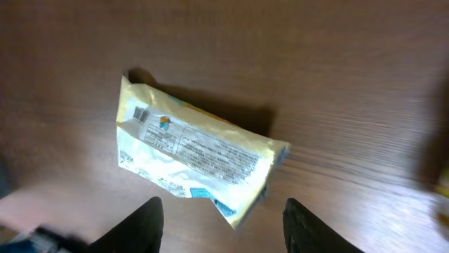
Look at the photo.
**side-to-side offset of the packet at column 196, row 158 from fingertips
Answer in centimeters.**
2.7 cm left

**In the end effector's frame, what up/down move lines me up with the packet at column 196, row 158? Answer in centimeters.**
5.7 cm down

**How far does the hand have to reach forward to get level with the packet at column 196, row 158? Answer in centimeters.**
12.8 cm

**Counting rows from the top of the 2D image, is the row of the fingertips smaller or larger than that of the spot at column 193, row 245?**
smaller

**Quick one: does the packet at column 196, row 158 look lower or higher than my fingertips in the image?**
higher

